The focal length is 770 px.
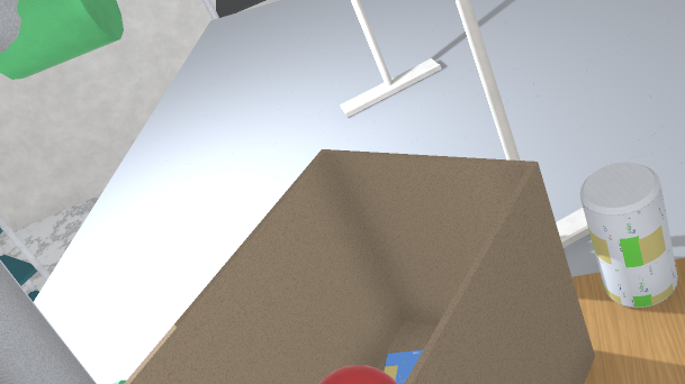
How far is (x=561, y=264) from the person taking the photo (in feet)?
1.910

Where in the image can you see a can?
(630, 234)

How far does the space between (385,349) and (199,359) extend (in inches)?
9.28

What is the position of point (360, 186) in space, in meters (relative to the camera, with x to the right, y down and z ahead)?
(0.016, -0.004, 0.659)

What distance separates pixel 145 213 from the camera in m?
1.146

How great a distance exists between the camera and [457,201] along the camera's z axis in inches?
23.77

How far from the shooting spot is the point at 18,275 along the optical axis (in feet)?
8.047

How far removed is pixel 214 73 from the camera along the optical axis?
146.1 cm

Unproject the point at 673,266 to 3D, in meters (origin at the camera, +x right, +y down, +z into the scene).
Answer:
(0.291, 0.066, 0.660)

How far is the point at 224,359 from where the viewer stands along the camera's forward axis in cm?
58.4

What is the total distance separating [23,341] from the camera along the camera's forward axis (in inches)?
22.55

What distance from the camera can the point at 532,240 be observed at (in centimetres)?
53.7

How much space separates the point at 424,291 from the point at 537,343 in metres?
0.176

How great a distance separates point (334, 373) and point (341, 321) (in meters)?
0.111
